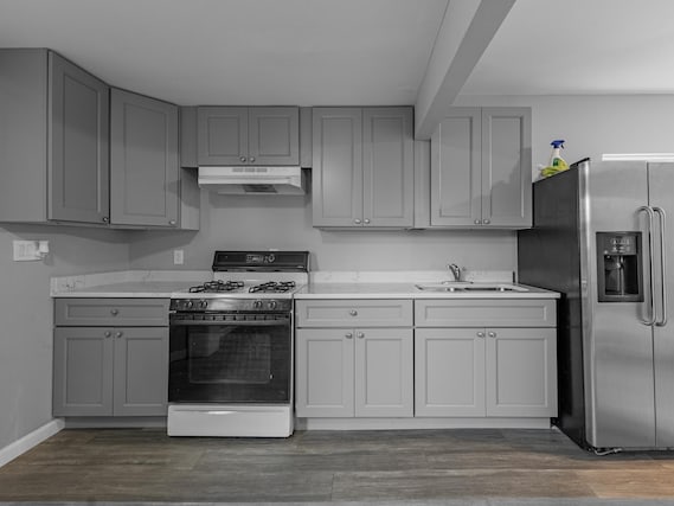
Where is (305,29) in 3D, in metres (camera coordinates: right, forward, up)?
(-0.16, 2.37, 1.12)

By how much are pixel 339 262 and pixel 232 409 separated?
4.50 ft

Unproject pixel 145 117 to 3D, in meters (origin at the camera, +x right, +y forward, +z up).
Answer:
(-1.34, 3.32, 0.94)

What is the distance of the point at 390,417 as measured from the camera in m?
3.06

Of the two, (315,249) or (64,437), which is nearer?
(64,437)

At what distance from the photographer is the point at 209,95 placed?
129 inches

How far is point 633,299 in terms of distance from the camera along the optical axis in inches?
105

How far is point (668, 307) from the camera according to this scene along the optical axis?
2632 mm

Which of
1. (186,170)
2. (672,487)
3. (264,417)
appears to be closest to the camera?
(672,487)

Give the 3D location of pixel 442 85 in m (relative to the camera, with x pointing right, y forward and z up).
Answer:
(0.53, 2.38, 0.84)

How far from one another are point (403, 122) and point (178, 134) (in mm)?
1643

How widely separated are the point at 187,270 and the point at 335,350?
1472mm

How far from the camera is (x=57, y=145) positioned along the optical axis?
2682 mm

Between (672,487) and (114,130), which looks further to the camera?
(114,130)

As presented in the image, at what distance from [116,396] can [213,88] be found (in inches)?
82.3

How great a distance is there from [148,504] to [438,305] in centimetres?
192

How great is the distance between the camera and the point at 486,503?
2191mm

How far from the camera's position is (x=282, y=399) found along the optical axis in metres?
2.94

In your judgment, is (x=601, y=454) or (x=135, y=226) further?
(x=135, y=226)

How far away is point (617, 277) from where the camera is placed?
270 centimetres

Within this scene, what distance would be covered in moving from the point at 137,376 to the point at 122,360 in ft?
0.45

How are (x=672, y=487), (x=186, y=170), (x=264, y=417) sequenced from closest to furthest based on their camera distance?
(x=672, y=487)
(x=264, y=417)
(x=186, y=170)

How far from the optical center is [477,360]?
3.02 metres
